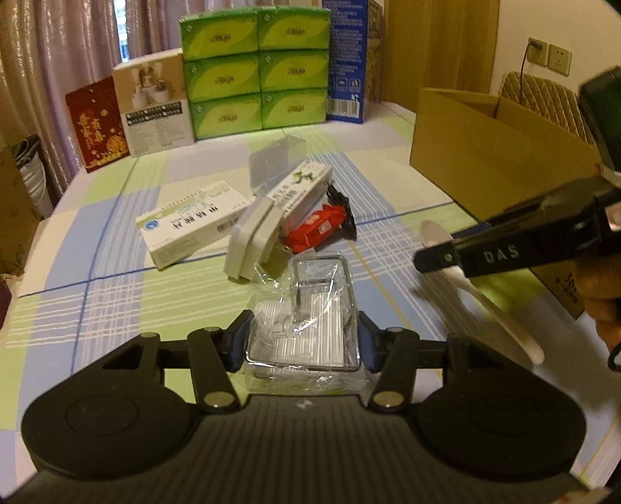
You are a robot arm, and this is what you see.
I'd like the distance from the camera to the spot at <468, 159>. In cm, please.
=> Roughly 31.0 cm.
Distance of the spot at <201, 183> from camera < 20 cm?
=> No.
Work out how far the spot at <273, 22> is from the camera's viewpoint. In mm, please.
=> Roughly 390 mm.
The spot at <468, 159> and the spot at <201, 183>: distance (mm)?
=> Roughly 363 mm.
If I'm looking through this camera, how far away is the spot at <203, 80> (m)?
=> Roughly 0.431 m.
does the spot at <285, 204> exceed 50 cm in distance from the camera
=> No.
